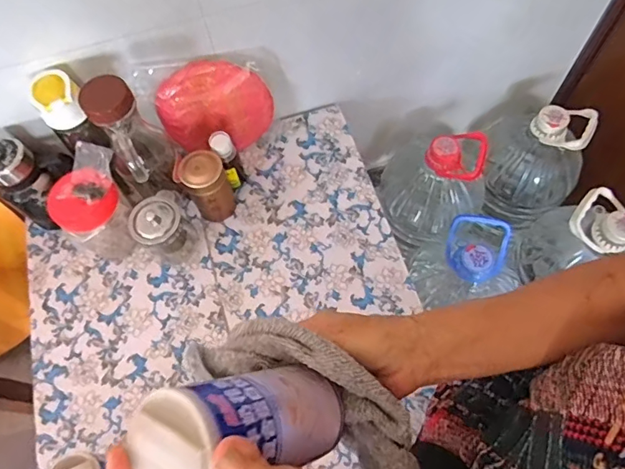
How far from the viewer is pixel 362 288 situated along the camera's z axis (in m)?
0.752

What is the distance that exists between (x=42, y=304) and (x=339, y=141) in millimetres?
556

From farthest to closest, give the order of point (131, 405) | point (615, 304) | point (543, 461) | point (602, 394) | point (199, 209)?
point (199, 209), point (131, 405), point (615, 304), point (543, 461), point (602, 394)

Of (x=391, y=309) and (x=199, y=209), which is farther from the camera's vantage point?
(x=199, y=209)

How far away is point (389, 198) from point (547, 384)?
2.913ft

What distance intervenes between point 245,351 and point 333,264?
0.436 meters

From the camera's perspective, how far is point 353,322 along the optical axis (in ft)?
1.133

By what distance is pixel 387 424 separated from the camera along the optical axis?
322mm

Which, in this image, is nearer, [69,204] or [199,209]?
[69,204]

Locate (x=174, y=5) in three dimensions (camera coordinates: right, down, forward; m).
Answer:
(-0.179, -0.296, 0.630)

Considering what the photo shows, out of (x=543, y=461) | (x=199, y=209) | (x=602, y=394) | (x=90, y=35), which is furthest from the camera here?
(x=199, y=209)

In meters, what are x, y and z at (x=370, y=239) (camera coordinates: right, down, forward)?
(0.093, 0.008, 0.782)

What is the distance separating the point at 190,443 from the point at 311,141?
0.681m

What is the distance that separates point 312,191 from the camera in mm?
825

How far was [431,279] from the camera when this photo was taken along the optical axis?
0.979 m

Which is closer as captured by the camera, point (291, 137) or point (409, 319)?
point (409, 319)

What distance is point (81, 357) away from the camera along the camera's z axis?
2.425ft

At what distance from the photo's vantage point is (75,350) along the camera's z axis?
745mm

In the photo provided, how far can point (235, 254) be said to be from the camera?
78.7 cm

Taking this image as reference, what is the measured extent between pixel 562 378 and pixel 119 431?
60.9cm

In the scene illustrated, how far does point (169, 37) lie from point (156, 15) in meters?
0.038

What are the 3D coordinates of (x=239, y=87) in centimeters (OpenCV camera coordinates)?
(-11.1, -22.6, 74.6)

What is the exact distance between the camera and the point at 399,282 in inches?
29.48
